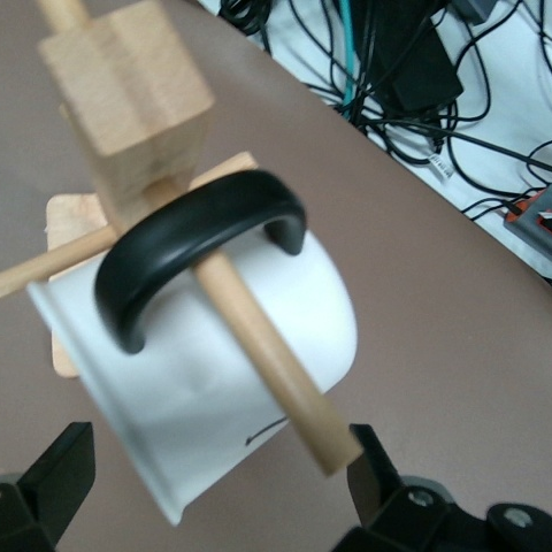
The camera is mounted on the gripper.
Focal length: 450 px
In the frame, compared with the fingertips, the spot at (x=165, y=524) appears lower.
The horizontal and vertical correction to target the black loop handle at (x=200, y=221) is 0.000m left and 0.081m up.
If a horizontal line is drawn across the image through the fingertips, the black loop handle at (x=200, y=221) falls above it.
